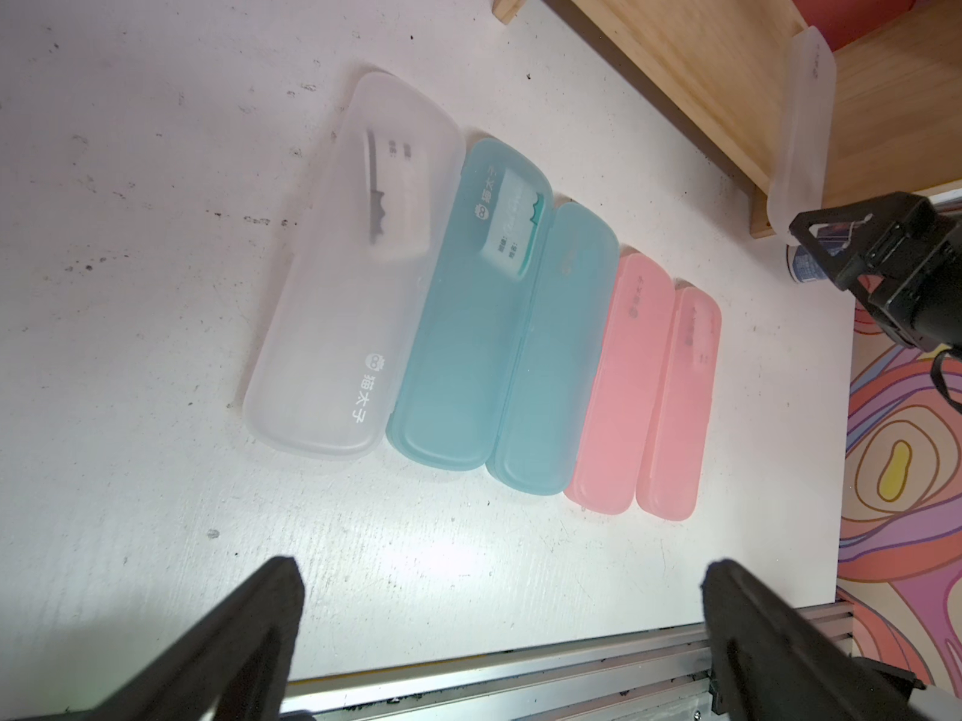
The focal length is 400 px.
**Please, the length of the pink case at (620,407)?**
I'd guess 22.3 cm.

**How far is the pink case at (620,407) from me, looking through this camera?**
Its depth is about 36.4 cm.

